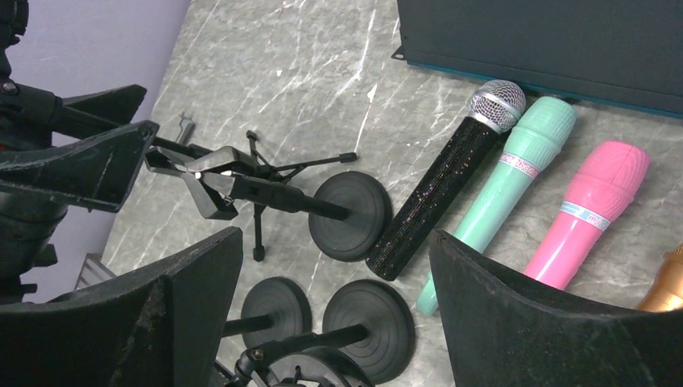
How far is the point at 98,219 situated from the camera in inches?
28.54

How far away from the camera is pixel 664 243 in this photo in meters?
0.281

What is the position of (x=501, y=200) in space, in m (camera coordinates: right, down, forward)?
(0.141, 0.008, 0.319)

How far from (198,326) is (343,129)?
38.0 cm

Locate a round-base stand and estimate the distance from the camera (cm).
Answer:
[355, 213], 41.1 cm

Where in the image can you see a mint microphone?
(508, 181)

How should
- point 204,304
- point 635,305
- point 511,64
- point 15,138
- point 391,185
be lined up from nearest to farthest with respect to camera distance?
point 204,304
point 15,138
point 635,305
point 511,64
point 391,185

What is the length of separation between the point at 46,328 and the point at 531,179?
34.1 centimetres

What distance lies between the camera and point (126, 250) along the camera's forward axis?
2.184ft

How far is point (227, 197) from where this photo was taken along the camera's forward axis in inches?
9.52

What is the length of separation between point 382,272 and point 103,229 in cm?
67.0

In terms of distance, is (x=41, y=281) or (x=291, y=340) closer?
(x=291, y=340)

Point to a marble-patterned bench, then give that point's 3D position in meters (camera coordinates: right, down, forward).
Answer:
(306, 72), at (-0.061, -0.176, 0.517)

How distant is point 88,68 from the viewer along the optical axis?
2.118 feet

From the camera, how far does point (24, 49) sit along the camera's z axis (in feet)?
1.870

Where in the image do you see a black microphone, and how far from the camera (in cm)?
[451, 178], 34.8 cm

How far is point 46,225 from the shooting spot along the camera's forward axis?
0.308m

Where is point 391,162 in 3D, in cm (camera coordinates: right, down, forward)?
(5.2, -3.5, 42.0)

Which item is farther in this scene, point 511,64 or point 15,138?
point 511,64

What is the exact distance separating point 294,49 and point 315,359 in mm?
466

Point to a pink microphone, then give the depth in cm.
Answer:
(592,210), 27.7 cm

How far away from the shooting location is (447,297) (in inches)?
4.75
